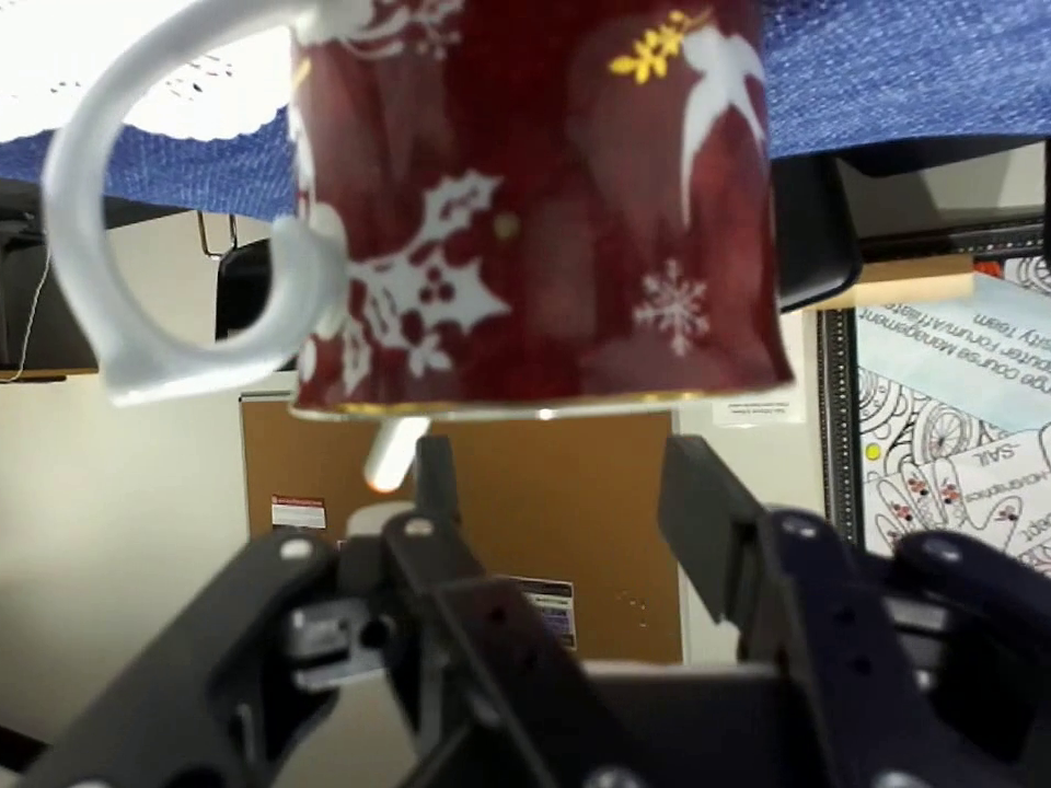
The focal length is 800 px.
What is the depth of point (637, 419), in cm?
236.1
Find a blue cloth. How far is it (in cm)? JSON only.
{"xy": [892, 69], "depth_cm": 22.7}
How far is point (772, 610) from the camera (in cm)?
10.5
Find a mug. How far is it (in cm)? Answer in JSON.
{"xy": [528, 271], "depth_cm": 10.2}
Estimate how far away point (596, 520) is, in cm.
245.3
